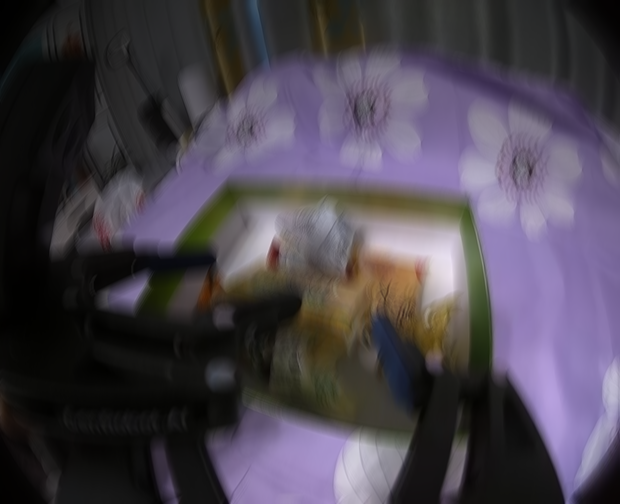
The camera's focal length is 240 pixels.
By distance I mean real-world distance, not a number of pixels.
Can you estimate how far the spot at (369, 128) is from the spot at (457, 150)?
162 mm
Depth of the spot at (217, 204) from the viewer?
256 mm
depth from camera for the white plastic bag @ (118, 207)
581 mm
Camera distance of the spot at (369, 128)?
378 mm
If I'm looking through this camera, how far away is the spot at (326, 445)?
136 mm
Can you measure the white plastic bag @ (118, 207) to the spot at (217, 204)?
625 mm
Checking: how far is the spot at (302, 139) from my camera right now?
467 mm
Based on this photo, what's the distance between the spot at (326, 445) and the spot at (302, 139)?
509 mm
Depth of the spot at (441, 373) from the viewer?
66 mm
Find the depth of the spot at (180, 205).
376 mm
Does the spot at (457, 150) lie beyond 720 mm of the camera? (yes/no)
no
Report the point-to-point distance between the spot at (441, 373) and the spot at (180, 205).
437 mm
